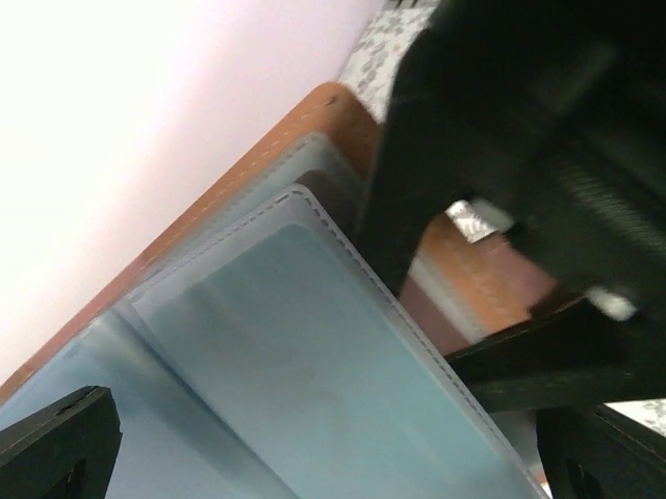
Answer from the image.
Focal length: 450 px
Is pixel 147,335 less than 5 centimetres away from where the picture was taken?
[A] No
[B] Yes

A

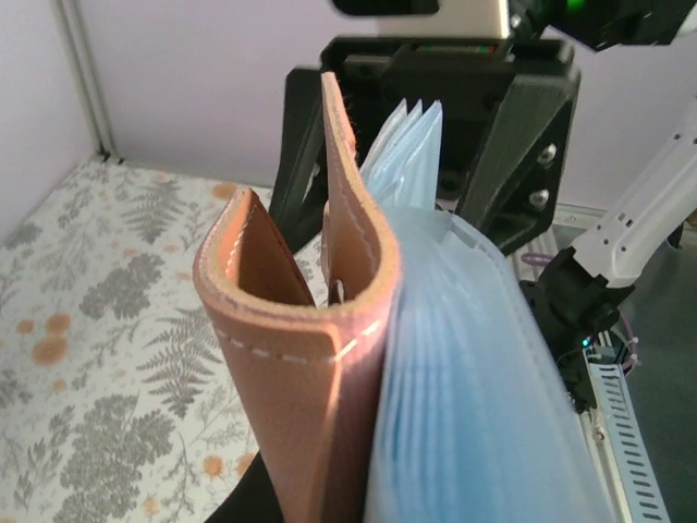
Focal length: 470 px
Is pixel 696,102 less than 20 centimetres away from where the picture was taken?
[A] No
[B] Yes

A

